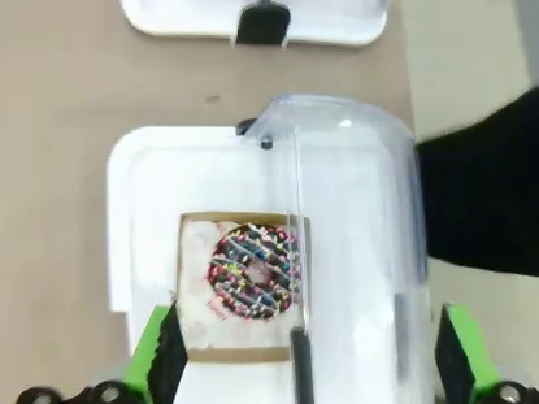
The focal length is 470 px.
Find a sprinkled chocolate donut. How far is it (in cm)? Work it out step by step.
Location: (255, 273)
Opposite edges: (253, 224), (253, 318)
Span in pixels = 318 - 224 = 94 px
Actual span: about 9.1 cm
Depth = focal length * actual span / span in pixels = 470 * 9.1 / 94 = 45.5 cm
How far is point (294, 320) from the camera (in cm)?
46.7
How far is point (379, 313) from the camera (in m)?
0.494
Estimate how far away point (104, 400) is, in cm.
9.1
